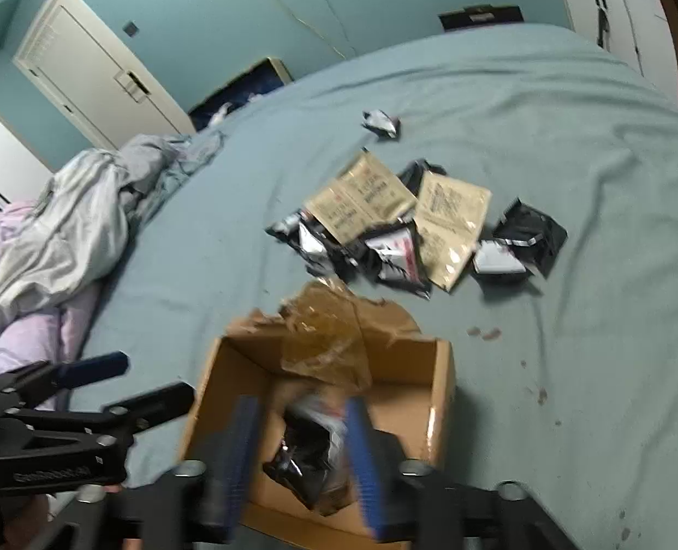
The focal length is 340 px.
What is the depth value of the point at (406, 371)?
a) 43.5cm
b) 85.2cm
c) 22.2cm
c
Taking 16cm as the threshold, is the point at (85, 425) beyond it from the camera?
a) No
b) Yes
a
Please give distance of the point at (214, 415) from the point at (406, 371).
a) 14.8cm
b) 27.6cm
a
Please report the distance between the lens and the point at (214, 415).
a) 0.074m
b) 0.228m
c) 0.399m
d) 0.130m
b
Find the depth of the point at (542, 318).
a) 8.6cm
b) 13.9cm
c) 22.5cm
c
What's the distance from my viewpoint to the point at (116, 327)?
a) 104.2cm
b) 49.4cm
b
